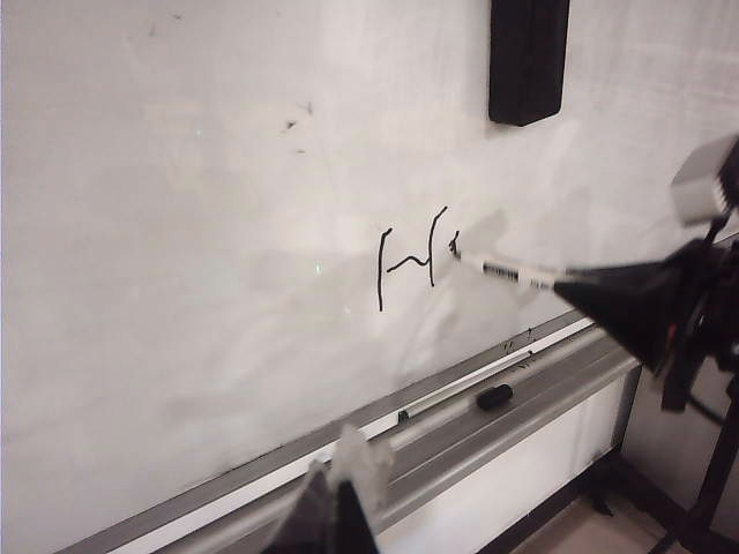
Which is closer: the whiteboard tray at 544,388, the black eraser at 528,58?
the black eraser

What distance separates the marker at 509,274 from the camera?
38.8 centimetres

Which one is farther, camera-wise: point 215,423 or point 538,479?
point 538,479

what depth is point 553,361 at
54.6 centimetres

Which one is more in the foreground, point 16,468 or point 1,268?
point 1,268

What depth would a depth sensor at the camera report for point 292,113?
28.6 centimetres

What's the distance to point 525,451 from the camera position?
129.8 centimetres

